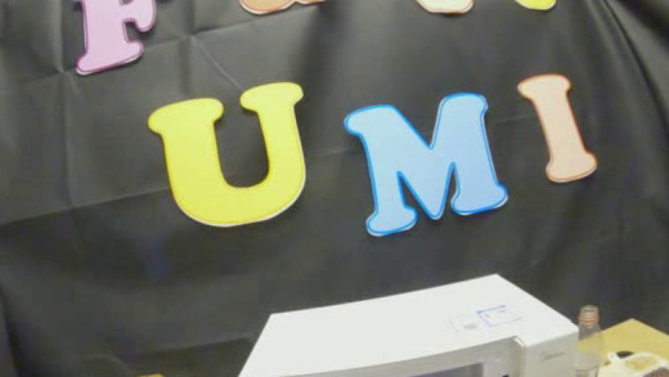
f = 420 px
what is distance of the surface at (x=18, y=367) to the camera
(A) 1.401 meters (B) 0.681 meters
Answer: B
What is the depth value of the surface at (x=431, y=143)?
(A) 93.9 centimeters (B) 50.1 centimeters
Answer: A
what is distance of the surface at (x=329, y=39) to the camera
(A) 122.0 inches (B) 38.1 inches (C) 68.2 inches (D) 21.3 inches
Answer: B
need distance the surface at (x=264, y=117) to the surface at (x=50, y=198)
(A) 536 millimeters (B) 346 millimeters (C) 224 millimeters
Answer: A
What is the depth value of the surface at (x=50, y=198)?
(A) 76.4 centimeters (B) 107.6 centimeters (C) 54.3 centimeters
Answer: A
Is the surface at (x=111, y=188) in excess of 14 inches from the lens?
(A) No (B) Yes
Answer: B
